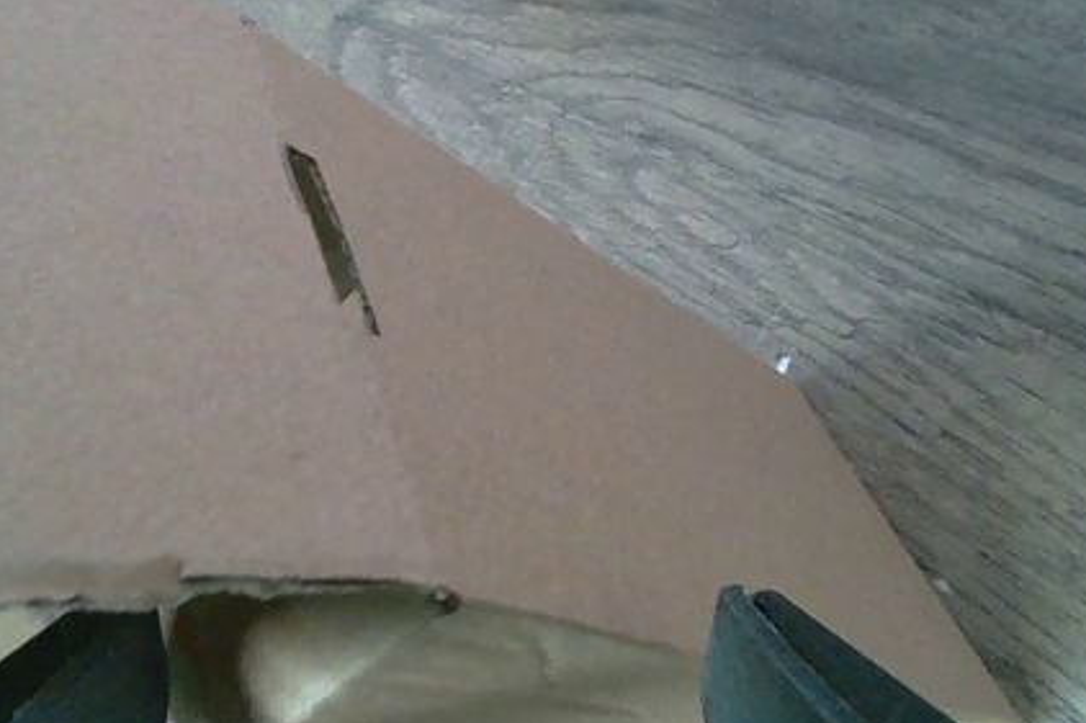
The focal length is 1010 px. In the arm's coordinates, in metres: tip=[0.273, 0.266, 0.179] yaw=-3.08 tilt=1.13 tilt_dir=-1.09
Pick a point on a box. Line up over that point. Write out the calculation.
Box: pixel (101, 312)
Spot straight below the gripper: (436, 648)
Offset right in the image ≈ -0.004 m
Offset up in the image ≈ 0.022 m
Image right, in the arm's axes = (cos(yaw), sin(yaw)) = (cos(-3.08), sin(-3.08)) = (-0.998, -0.062)
Image up, in the arm's axes = (-sin(yaw), cos(yaw)) = (0.062, -0.998)
Move = offset right × image right + offset up × image up = -0.004 × (-0.998, -0.062) + 0.022 × (0.062, -0.998) = (0.005, -0.022) m
Target = tip + move = (0.273, 0.266) + (0.005, -0.022) = (0.278, 0.244) m
Distance to move = √(0.005² + (-0.022)²) = 0.023 m
Lined up to begin with (within 0.02 m)? 0.023 ≥ 0.02, so no
